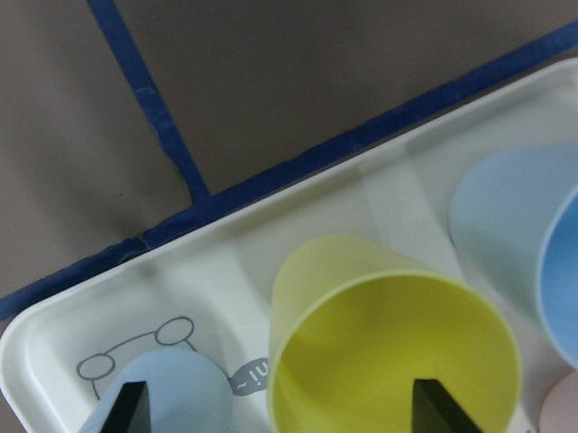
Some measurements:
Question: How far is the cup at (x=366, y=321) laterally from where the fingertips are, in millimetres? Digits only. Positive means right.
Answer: 43

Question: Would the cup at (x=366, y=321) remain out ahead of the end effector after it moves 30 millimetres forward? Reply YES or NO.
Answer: YES.

